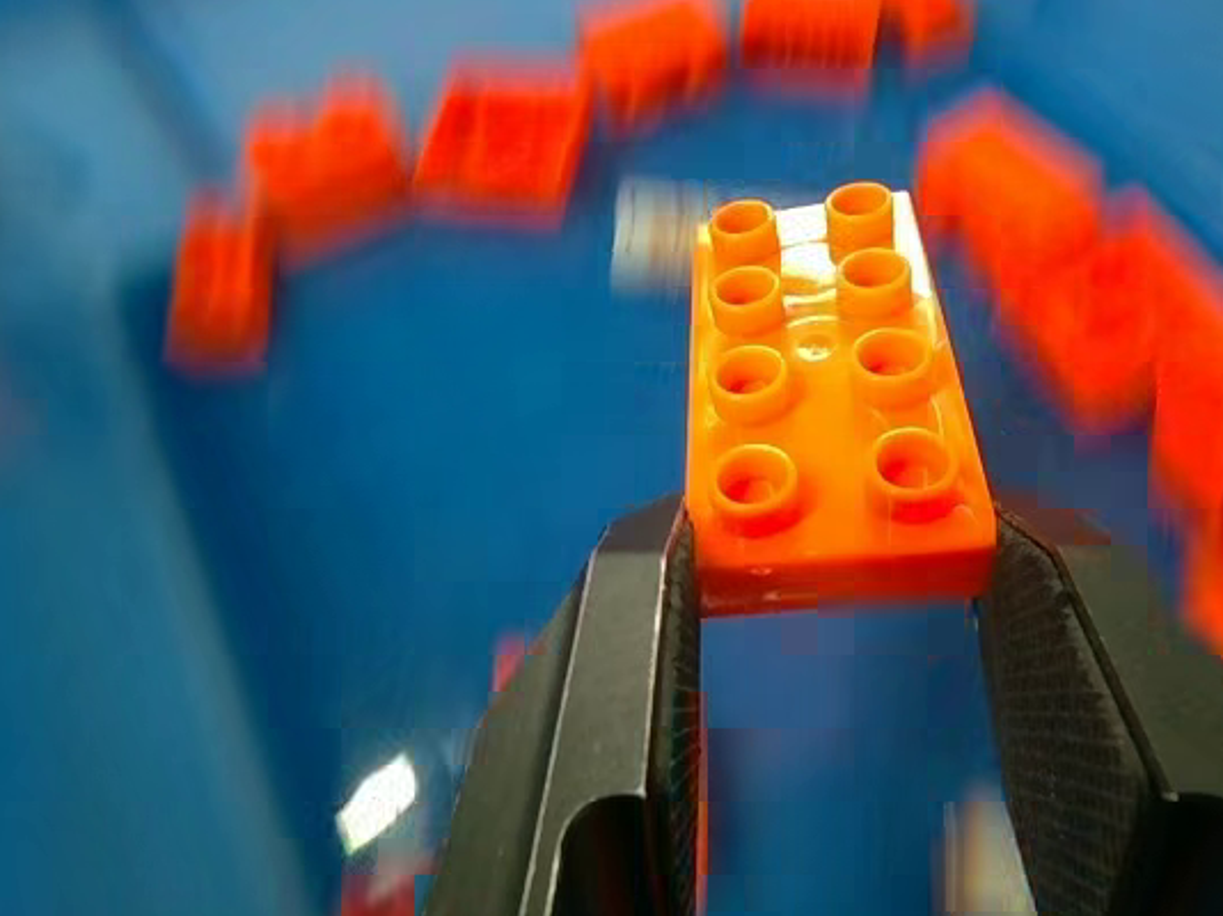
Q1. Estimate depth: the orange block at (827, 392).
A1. Around 100 millimeters

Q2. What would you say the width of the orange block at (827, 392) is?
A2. Around 30 millimeters

